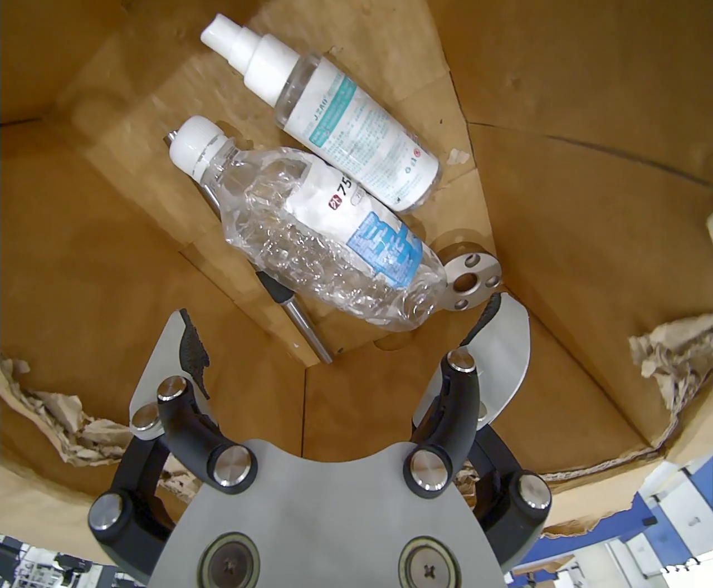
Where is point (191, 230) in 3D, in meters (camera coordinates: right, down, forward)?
(-0.112, -0.040, 0.201)

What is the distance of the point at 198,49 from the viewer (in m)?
0.14

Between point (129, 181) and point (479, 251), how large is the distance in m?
0.25

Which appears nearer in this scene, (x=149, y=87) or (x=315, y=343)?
(x=149, y=87)

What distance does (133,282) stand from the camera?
165 mm

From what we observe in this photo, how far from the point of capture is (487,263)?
8.03 inches

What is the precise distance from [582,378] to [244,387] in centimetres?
23.4

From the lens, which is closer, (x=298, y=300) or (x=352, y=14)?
(x=352, y=14)

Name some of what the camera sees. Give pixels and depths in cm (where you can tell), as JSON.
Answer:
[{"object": "crumpled clear plastic bottle", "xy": [323, 234]}, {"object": "metal rod", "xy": [302, 323], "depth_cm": 23.9}, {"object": "white-capped spray bottle", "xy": [340, 108], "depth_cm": 13.1}, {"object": "round metal flange", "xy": [470, 280], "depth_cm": 21.5}]

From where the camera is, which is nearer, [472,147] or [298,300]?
[472,147]

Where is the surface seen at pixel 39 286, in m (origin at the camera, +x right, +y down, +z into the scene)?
(-0.139, 0.001, 0.118)

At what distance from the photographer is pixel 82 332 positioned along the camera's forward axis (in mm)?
128

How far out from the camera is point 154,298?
0.17 m

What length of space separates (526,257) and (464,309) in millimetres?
72

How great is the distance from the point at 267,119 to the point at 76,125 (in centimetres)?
11.8

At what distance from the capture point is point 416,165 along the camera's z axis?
0.15m

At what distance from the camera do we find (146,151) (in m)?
0.17

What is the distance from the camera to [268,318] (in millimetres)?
252
